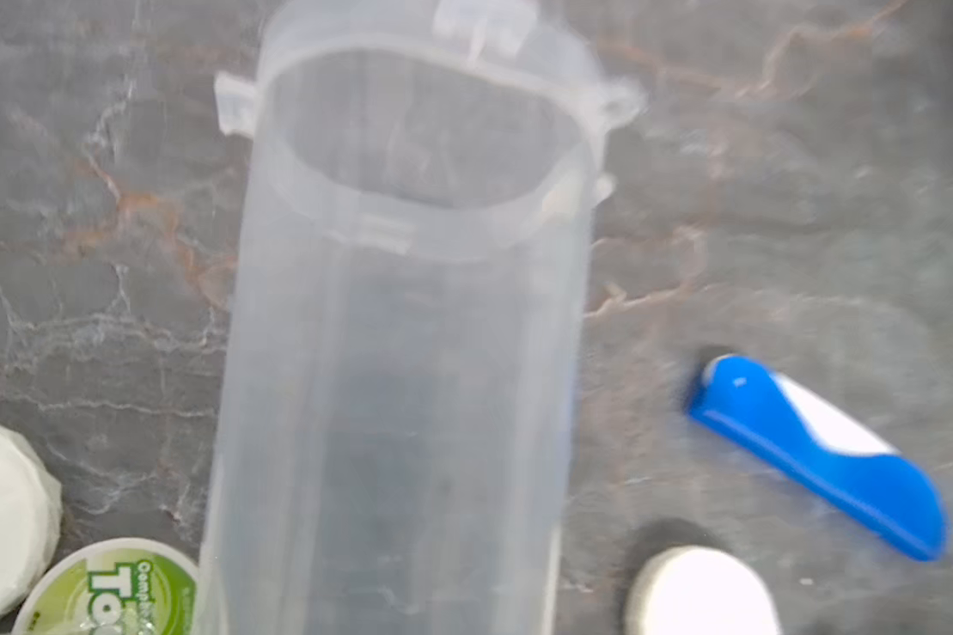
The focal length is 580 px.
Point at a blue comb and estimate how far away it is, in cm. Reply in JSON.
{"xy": [751, 406], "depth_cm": 18.7}
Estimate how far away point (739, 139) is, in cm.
22.0
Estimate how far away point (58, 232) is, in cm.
15.6
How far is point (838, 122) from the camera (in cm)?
23.4
